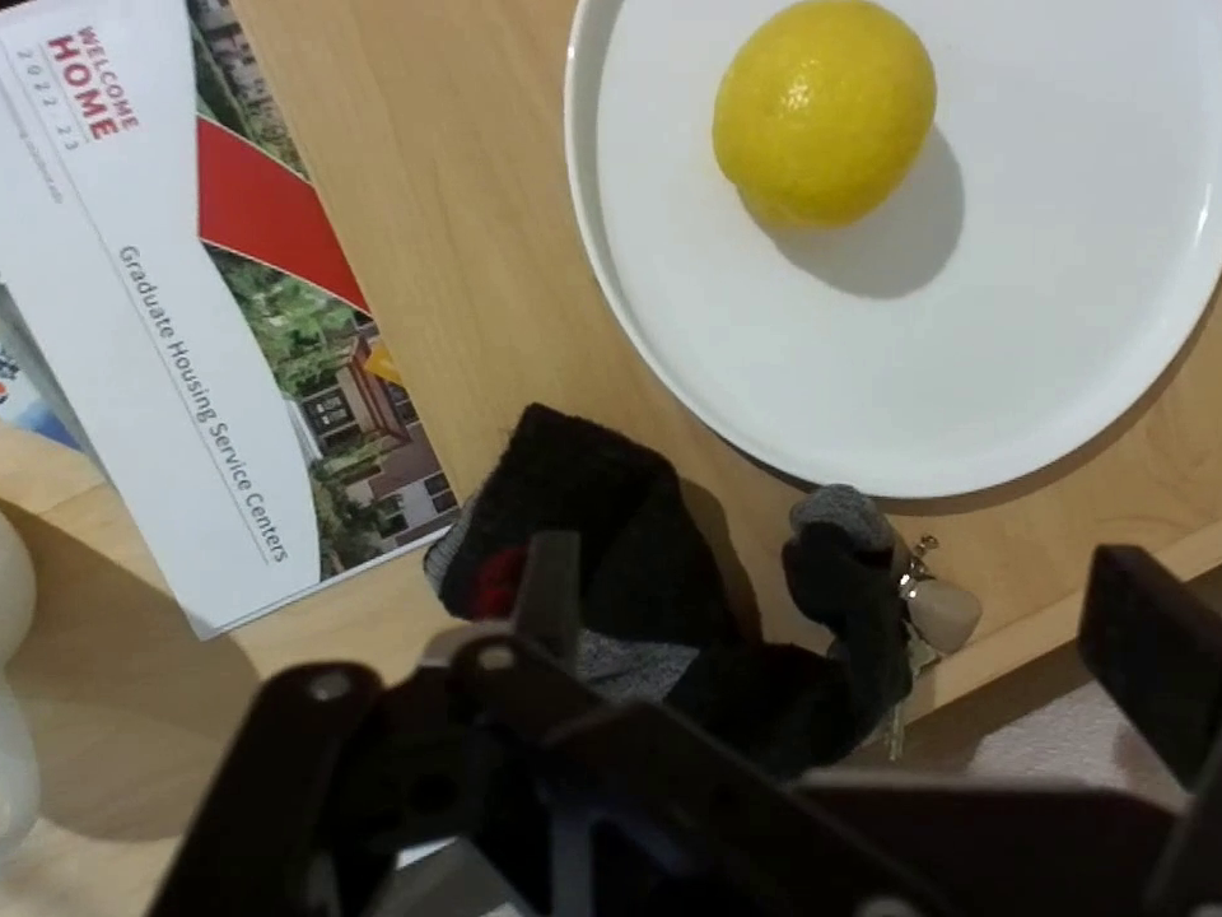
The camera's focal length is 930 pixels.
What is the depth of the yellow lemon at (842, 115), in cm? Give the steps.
Actual span: about 6.7 cm
Opposite edges: (713, 115), (933, 115)
Span in pixels = 933 - 713 = 220 px
Distance from the camera = focal length * actual span / span in pixels = 930 * 6.7 / 220 = 28.3 cm
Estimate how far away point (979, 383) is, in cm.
36.5
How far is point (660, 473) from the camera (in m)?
0.311
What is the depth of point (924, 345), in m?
0.359
